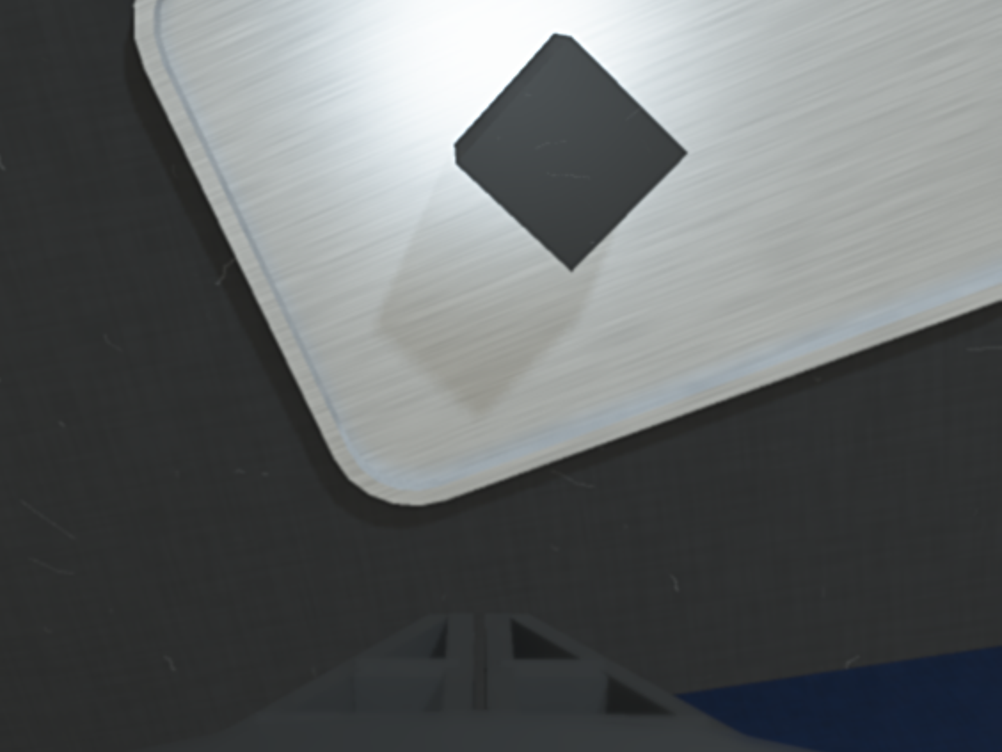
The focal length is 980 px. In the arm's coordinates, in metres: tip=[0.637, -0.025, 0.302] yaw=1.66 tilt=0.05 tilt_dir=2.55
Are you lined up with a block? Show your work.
Block: at (565, 150)
Where the gripper would land: (450, 177)
Gap right in the image ≈ 0.036 m
Gap up in the image ≈ 0.016 m
Image right, in the arm's axes = (cos(yaw), sin(yaw)) = (cos(1.66), sin(1.66)) = (-0.089, 0.996)
Image up, in the arm's axes = (-sin(yaw), cos(yaw)) = (-0.996, -0.089)
Move = gap right × image right + gap up × image up = 0.036 × (-0.089, 0.996) + 0.016 × (-0.996, -0.089) = (-0.019, 0.034) m
Goal = tip + move = (0.637, -0.025) + (-0.019, 0.034) = (0.618, 0.009) m
Distance to move = √((-0.019)² + 0.034²) = 0.039 m
Lined up (within 0.02 m)? 0.039 ≥ 0.02, so no
